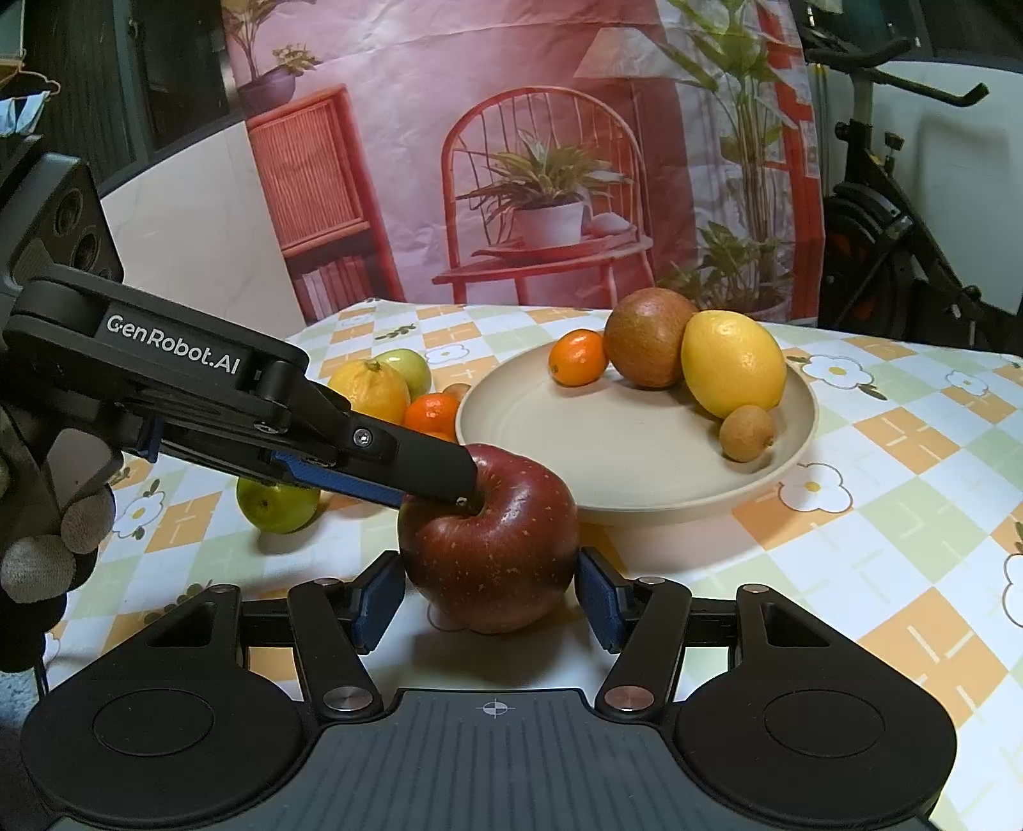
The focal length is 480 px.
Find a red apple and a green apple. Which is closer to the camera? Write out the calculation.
Red apple: at (499, 566), depth ≈ 12.2 cm
Green apple: at (279, 509), depth ≈ 23.9 cm
Depths: 12.2 < 23.9
Closer: red apple
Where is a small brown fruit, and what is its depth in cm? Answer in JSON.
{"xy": [747, 431], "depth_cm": 21.1}
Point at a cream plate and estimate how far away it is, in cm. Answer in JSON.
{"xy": [637, 457], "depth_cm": 24.8}
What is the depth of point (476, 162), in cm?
82.8
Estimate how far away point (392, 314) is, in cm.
62.0
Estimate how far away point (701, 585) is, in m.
0.17
